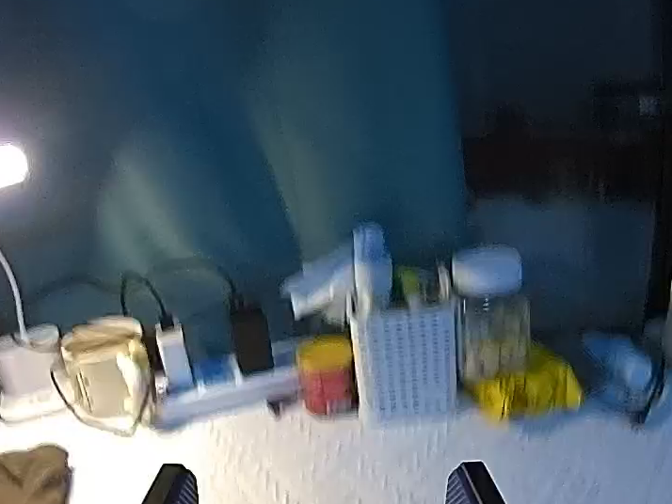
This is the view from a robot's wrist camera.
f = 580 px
Prompt: Which direction on screen, down or up, brings the jar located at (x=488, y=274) to the white basket located at (x=404, y=350)?
Response: down

Prompt: Would a 4 cm gap between the fingers be too small for the white basket located at (x=404, y=350)?
Response: yes

Prompt: Which lateral direction should the jar be displaced in so that it is horizontally centred in the frame, the camera remaining stationary?
Response: left

